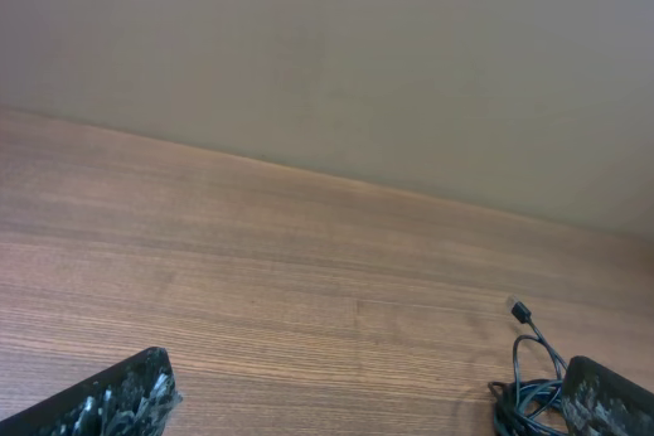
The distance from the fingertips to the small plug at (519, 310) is 36.6 cm.
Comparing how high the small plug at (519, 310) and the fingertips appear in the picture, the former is higher.
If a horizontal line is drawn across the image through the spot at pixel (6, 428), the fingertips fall above it.
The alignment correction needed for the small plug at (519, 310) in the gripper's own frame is 15.2 cm right and 19.1 cm down.
